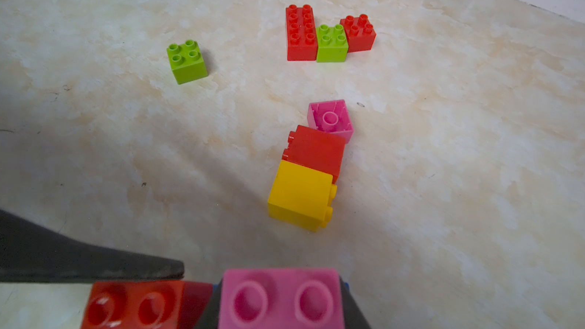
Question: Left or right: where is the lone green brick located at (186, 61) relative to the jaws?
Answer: left

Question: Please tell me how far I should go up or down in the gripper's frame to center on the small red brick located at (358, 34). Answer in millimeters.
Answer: 69 mm up

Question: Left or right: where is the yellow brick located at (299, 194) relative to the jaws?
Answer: right

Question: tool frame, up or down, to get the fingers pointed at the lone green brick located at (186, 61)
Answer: up

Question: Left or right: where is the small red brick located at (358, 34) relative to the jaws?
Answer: right

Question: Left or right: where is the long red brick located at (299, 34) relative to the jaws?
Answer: right

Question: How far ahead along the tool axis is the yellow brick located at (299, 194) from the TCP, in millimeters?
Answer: 75 mm

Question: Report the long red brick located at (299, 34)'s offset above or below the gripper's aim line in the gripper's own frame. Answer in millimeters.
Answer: 69 mm up

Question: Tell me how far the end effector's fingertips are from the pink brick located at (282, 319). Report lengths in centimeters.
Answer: 3.1 cm

